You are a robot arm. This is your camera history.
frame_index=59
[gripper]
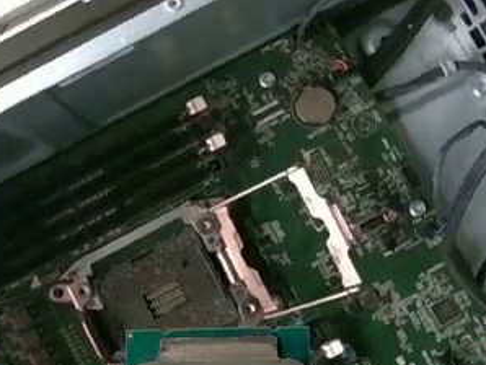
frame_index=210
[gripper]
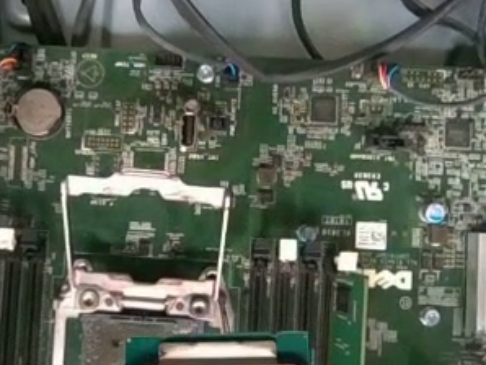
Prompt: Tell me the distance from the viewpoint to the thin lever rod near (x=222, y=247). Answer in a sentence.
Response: I'd say 27.4 cm.

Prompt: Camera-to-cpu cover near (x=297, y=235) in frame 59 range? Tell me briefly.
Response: Maybe 33.5 cm.

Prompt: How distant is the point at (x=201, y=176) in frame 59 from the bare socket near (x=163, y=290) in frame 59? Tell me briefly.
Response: About 6.1 cm.

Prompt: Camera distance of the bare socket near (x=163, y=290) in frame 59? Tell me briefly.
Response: Somewhere near 32.6 cm.

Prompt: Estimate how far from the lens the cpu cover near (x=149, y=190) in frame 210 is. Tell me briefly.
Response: Somewhere near 27.7 cm.

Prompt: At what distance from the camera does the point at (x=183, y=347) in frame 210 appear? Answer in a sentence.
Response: I'd say 16.1 cm.

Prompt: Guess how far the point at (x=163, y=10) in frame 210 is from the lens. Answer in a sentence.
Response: I'd estimate 29.5 cm.

